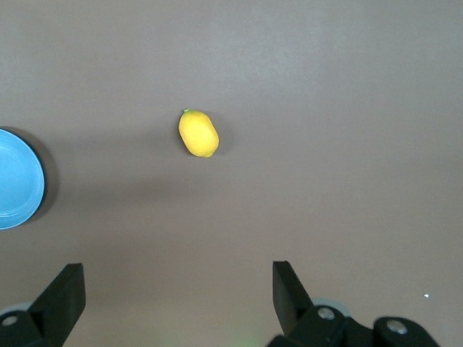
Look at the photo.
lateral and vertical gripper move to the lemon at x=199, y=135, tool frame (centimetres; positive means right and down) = (1.3, -3.9)
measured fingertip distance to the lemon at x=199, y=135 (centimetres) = 39.3
